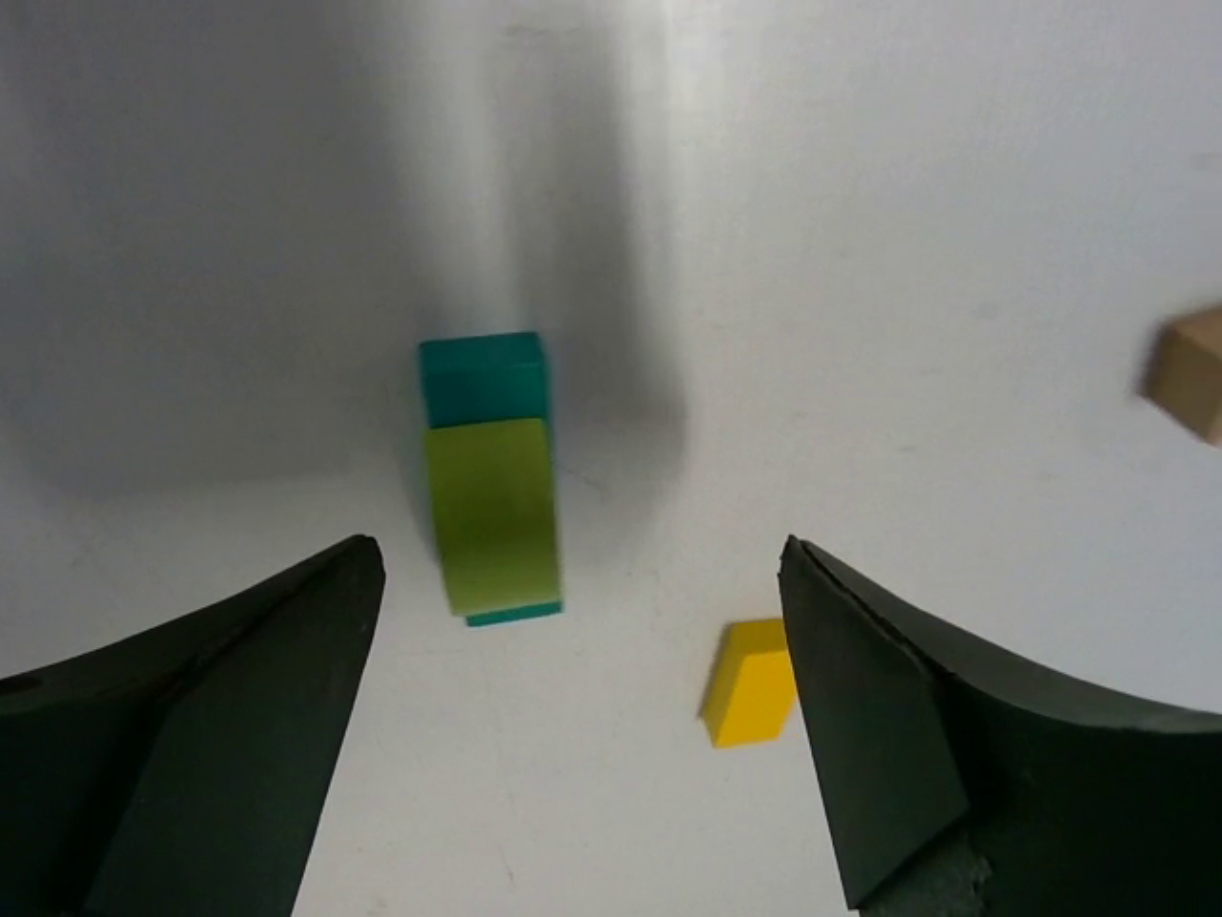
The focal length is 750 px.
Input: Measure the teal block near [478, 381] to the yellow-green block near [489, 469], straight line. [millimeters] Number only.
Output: 17
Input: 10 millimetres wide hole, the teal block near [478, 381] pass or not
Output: no
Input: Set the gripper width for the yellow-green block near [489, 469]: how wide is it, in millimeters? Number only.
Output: 24
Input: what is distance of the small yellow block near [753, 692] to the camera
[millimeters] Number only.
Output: 237
